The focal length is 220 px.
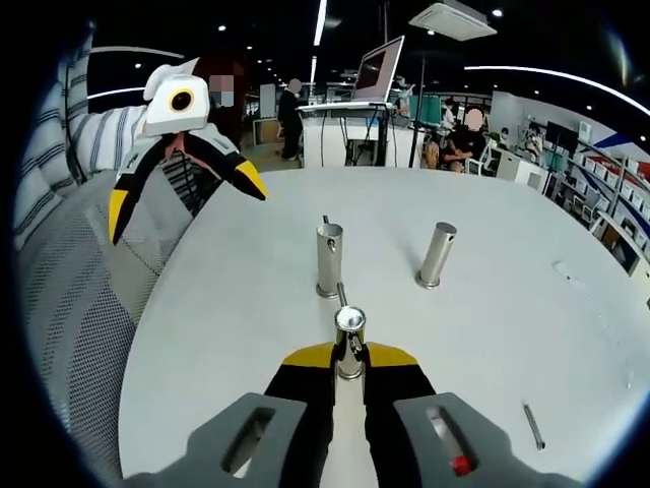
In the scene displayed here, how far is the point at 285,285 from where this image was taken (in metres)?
0.199

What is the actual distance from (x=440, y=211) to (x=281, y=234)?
10.24 inches

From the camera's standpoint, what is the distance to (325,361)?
8.8 centimetres

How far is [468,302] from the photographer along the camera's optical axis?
18.2 cm

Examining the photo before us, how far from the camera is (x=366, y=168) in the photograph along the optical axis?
522mm

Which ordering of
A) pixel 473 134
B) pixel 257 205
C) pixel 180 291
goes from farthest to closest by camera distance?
1. pixel 473 134
2. pixel 257 205
3. pixel 180 291

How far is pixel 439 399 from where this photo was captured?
5.3cm

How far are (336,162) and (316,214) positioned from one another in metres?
1.722

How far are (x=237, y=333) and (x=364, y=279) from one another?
0.418 ft

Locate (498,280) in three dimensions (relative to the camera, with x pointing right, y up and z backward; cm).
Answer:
(19.1, -3.8, -20.6)

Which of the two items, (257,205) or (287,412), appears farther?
(257,205)

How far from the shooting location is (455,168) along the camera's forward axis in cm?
180.7

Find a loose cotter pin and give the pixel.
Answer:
[532, 426]

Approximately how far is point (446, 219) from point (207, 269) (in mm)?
348

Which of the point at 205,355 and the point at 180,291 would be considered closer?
the point at 205,355

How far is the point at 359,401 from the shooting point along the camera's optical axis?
0.114 meters

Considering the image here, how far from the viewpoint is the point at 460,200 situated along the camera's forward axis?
393 millimetres

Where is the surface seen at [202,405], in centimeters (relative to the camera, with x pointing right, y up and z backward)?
(-9.5, -10.9, -9.7)
